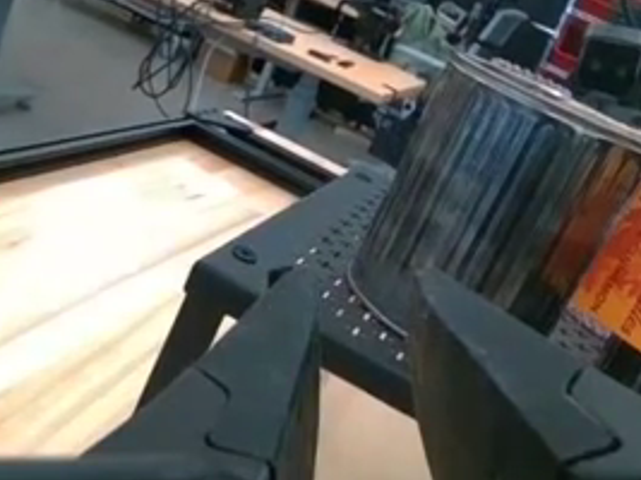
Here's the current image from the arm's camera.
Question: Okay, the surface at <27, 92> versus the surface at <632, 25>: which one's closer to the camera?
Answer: the surface at <632, 25>

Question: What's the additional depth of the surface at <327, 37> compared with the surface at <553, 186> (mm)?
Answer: approx. 2724 millimetres

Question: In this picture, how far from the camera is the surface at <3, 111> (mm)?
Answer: approx. 3081 millimetres

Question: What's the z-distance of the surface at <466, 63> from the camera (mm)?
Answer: approx. 256 millimetres

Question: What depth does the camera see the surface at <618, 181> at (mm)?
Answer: approx. 247 millimetres

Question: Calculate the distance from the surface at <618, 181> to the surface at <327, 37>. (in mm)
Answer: approx. 2824 millimetres

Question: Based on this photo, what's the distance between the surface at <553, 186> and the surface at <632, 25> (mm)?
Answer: approx. 426 millimetres

